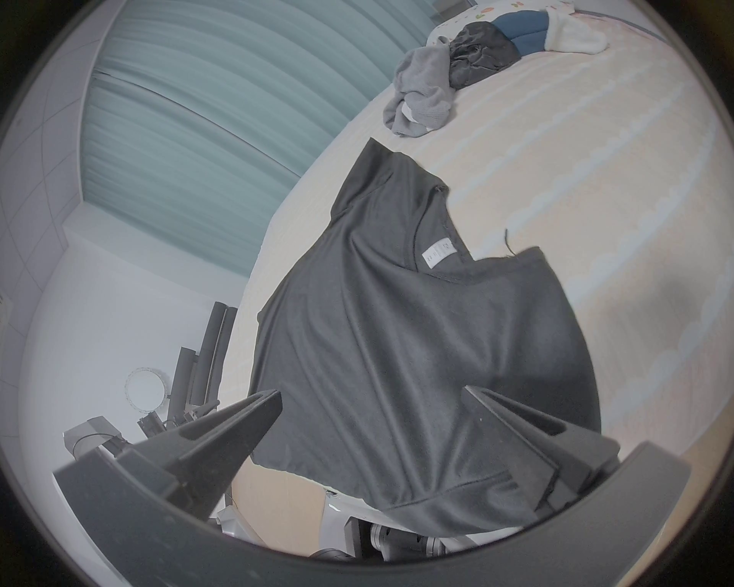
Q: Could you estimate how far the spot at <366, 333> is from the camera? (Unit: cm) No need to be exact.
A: 21 centimetres
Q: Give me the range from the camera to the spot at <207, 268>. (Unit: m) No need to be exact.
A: 2.03 metres
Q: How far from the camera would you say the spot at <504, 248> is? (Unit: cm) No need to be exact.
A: 14 centimetres
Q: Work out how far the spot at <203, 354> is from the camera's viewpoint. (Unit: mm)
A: 1660 millimetres
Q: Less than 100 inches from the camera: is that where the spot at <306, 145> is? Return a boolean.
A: true
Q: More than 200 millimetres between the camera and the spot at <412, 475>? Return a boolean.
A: false
